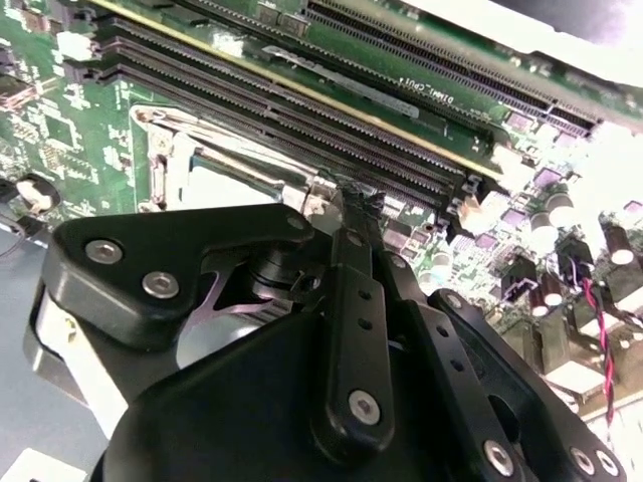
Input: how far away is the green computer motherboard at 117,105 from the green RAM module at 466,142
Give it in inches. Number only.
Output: 5.5
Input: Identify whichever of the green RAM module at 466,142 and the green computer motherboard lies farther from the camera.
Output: green computer motherboard
